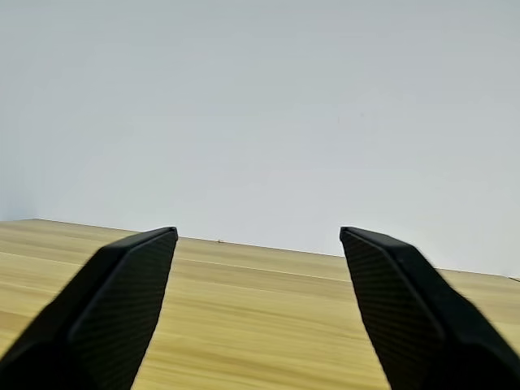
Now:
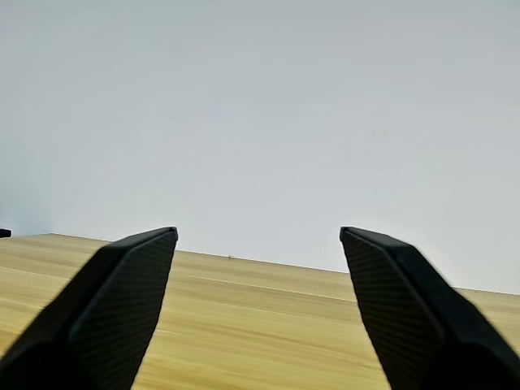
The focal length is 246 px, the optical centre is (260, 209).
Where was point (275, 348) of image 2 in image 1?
[259, 321]
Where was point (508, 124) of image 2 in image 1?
[493, 108]
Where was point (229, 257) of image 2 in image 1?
[218, 241]
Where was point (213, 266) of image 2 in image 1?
[202, 250]
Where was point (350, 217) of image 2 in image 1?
[338, 200]
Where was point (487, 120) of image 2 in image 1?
[473, 104]
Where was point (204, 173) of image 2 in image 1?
[192, 157]
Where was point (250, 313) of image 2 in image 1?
[237, 291]
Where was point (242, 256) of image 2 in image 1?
[231, 240]
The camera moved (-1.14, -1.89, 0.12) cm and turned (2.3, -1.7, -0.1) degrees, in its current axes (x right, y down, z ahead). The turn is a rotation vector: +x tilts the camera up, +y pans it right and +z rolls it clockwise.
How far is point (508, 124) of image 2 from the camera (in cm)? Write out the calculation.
In image 1: (493, 108)
Lens distortion: small
With the camera's turn undone = (493, 108) rotated by (-2.3, 1.7, 0.1) degrees = (504, 117)
Disparity in y = 117 - 124 = -7 px, too small to triangulate
Depth by eye ~ 64.4 cm
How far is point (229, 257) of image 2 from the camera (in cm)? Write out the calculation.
In image 1: (218, 241)
Lens distortion: small
With the camera's turn undone = (218, 241) rotated by (-2.3, 1.7, 0.1) degrees = (225, 251)
Disparity in y = 251 - 257 = -6 px, too small to triangulate
Depth by eye ~ 82.5 cm
